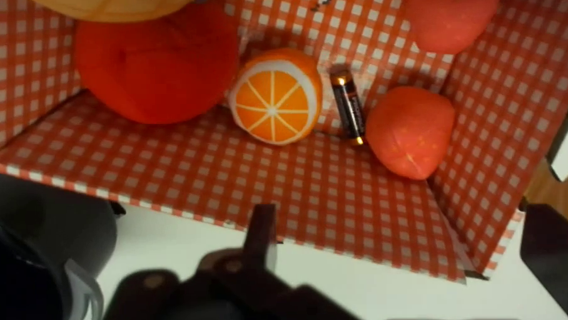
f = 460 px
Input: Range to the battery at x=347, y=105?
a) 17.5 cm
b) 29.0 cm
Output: b
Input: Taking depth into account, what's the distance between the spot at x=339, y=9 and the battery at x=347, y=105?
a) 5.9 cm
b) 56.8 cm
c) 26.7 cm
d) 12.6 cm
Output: a
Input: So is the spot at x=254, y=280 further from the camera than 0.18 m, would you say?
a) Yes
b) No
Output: b
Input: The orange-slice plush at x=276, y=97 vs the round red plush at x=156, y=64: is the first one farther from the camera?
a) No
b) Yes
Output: b
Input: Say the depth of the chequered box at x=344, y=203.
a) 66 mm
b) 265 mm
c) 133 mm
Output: b
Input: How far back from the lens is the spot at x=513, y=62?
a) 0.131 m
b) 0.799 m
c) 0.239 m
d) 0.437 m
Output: c
